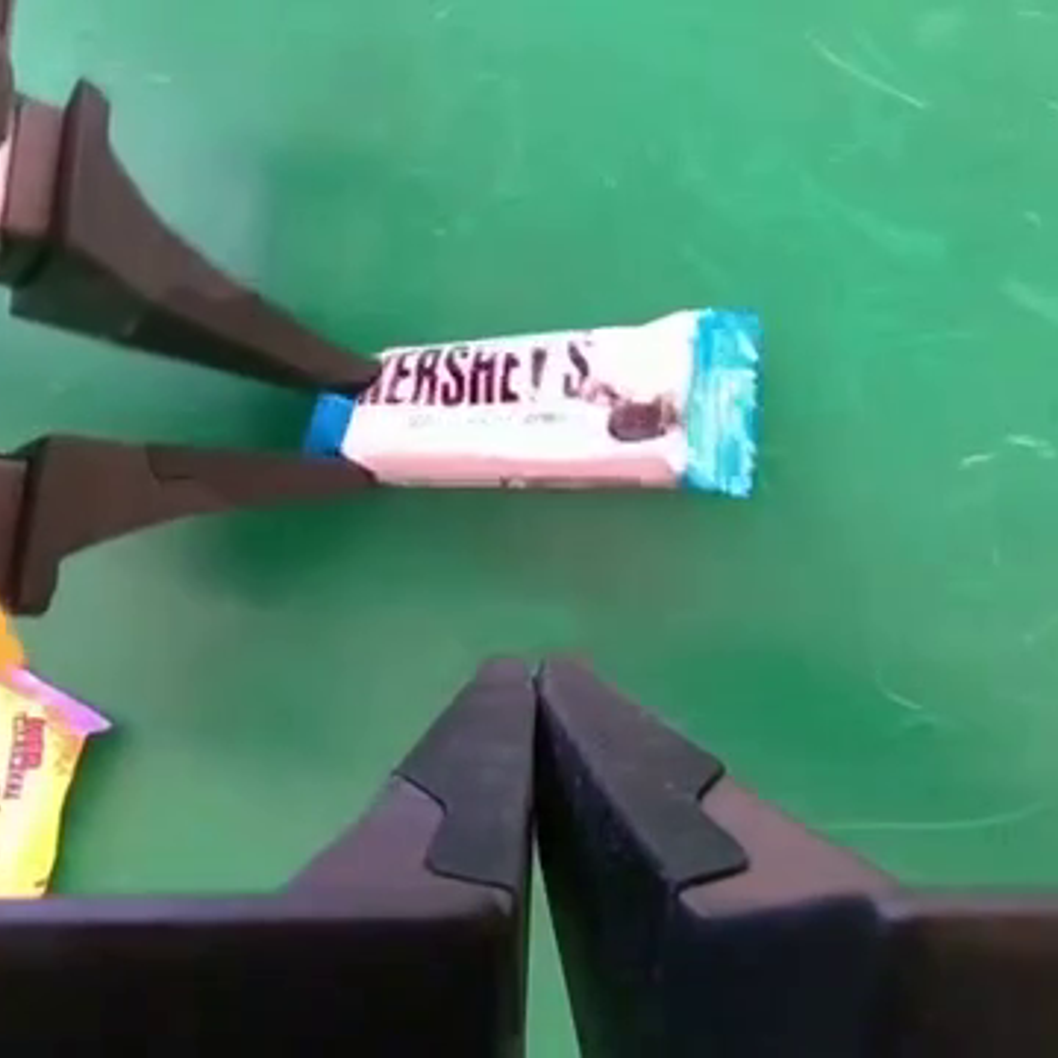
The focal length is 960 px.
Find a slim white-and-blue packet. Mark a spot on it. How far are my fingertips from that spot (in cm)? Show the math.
Where the fingertips would meet: pixel (534, 694), depth ≈ 10.9 cm
Slim white-and-blue packet: pixel (615, 407), depth ≈ 18.2 cm
Ahead = object depth - fingertip depth = 18.2 - 10.9 = 7.3 cm
Right of the fingertips ≈ 2.2 cm
Down from the fingertips ≈ -4.2 cm
Straight-line distance = √(ahead² + right² + down²) = √(7.3² + 2.2² + (-4.2)²) = 8.7 cm
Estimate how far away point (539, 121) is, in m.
0.199
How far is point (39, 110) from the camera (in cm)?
15.8
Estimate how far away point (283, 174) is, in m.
0.218
